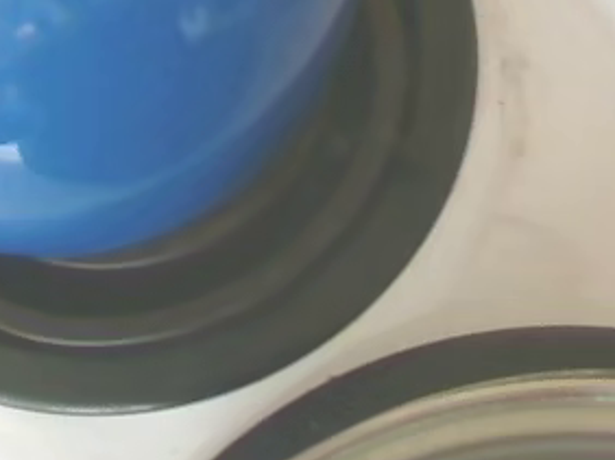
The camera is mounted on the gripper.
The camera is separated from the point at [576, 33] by 326 mm.
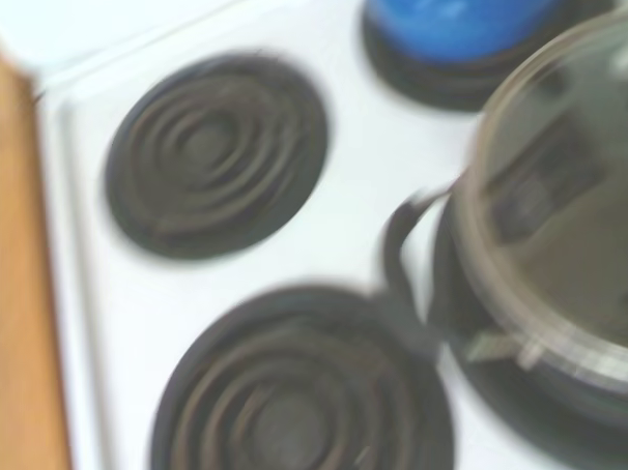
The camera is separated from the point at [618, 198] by 336 mm.
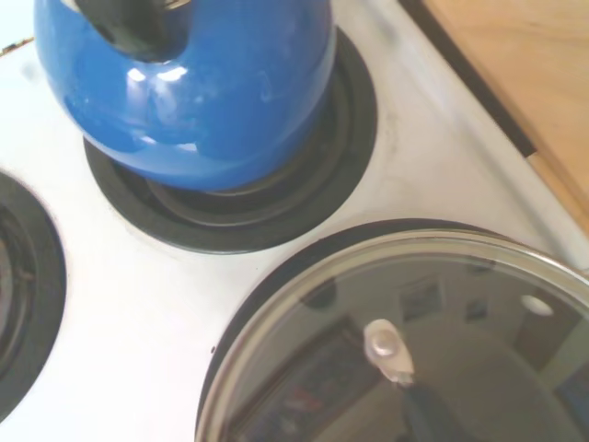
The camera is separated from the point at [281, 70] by 251 mm.
